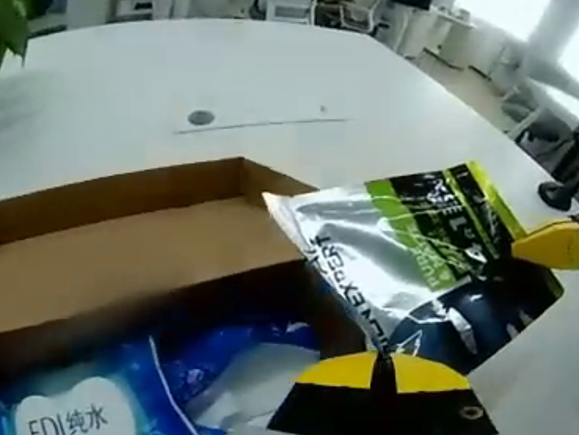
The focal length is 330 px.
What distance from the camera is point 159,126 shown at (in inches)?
17.01

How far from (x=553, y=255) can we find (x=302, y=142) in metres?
0.371

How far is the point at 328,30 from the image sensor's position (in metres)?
0.966

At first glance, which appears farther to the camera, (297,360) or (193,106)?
(193,106)

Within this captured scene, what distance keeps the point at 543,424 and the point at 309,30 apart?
1081mm

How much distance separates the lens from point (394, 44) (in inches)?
117.61

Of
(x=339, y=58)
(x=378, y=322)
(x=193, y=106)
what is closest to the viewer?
(x=378, y=322)

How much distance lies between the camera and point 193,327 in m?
0.197

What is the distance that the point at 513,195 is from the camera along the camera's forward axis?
18.97 inches

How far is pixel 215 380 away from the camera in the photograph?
0.590ft

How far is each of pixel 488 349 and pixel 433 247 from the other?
64mm

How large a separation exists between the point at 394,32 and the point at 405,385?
3.569m

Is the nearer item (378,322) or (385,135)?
(378,322)

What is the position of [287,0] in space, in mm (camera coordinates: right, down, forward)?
(-122, -1623, 2147)

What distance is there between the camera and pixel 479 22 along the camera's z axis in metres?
3.518

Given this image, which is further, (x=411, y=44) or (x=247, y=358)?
(x=411, y=44)

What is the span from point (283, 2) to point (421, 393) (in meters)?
2.652

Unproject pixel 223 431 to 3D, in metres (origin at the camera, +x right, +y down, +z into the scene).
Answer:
(-0.047, 0.120, 0.160)

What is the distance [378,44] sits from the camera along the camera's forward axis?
0.980 m

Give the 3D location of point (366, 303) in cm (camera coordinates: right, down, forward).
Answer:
(3.3, 3.9, 14.4)

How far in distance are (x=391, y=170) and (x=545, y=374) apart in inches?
13.45

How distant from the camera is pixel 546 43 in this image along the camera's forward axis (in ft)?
9.129

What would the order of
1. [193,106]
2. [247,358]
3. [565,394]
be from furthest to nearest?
[193,106]
[565,394]
[247,358]
